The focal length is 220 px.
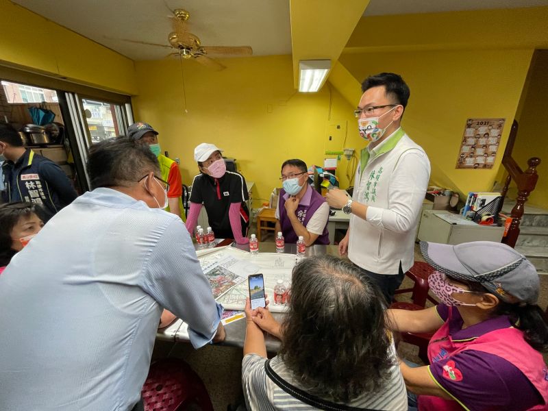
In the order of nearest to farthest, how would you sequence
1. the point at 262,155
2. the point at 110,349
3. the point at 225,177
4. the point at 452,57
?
the point at 110,349
the point at 225,177
the point at 452,57
the point at 262,155

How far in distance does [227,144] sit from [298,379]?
4.15m

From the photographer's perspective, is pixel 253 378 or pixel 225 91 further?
pixel 225 91

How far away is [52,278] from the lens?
576 millimetres

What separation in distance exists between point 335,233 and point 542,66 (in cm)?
418

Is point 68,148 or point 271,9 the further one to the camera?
point 68,148

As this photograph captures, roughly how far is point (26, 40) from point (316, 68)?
9.77ft

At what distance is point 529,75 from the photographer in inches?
134

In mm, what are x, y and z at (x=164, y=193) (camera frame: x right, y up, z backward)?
(-506, 55, -1001)

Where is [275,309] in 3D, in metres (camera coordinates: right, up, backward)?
(0.01, -0.52, -1.08)

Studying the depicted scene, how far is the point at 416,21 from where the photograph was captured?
2.46m

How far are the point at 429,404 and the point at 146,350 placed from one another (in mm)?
1095

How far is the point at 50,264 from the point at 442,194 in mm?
4003

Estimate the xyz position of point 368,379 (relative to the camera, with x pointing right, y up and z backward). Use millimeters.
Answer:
(235, -433, -540)

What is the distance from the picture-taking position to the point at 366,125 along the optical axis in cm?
123

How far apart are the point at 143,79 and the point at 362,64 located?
148 inches

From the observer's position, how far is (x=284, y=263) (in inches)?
57.3

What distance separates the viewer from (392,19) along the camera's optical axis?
250cm

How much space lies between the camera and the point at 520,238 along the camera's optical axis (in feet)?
9.75

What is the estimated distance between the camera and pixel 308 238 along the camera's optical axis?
1718mm

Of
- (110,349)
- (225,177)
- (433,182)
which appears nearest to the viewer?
(110,349)

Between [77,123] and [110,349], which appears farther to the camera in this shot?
[77,123]

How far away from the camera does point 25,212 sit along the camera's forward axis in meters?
1.20
